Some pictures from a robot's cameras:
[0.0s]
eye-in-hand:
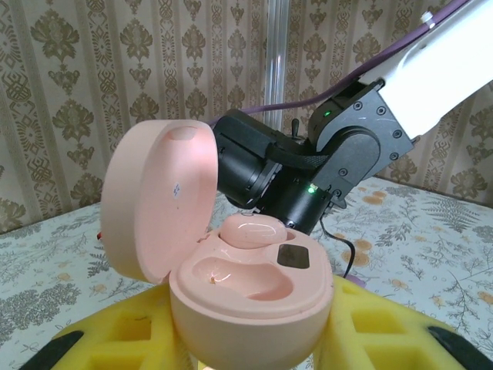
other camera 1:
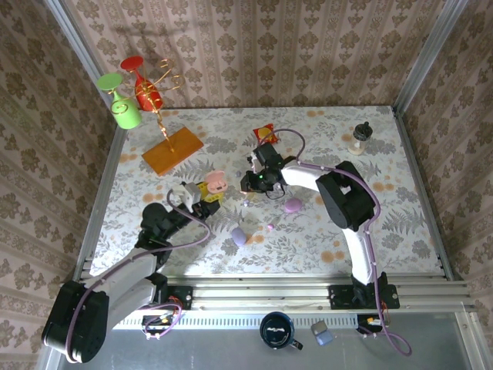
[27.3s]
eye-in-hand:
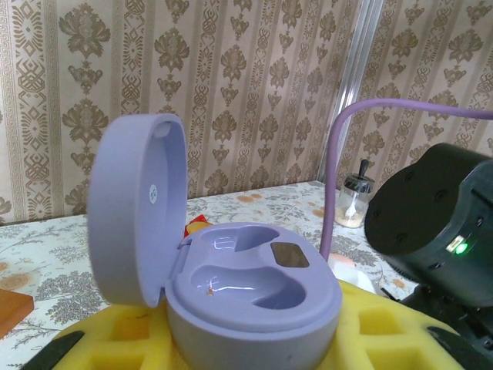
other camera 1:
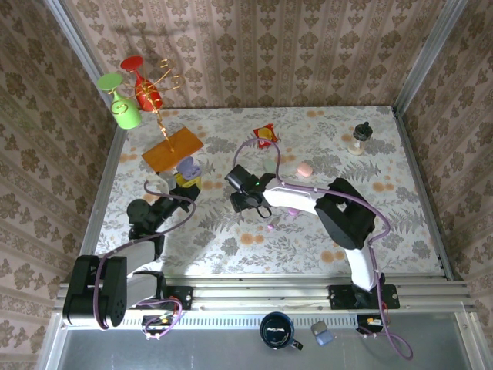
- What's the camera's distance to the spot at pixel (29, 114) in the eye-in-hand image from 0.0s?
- 47.7 cm
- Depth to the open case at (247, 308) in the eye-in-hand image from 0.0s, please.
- 5.7 cm
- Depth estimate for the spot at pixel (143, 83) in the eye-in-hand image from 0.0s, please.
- 60.9 cm
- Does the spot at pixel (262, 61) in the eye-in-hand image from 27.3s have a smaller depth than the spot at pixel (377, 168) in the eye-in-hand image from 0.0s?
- No
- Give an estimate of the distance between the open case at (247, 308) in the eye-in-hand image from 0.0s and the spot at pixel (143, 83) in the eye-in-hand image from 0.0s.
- 63.6 cm
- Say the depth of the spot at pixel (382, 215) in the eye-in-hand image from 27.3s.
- 16.8 cm
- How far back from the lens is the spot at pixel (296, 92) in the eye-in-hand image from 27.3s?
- 78.5 cm
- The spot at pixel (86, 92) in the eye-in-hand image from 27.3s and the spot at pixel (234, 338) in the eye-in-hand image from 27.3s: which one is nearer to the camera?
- The spot at pixel (234, 338) in the eye-in-hand image from 27.3s
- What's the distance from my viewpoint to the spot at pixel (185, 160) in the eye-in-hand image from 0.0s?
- 9.2 cm
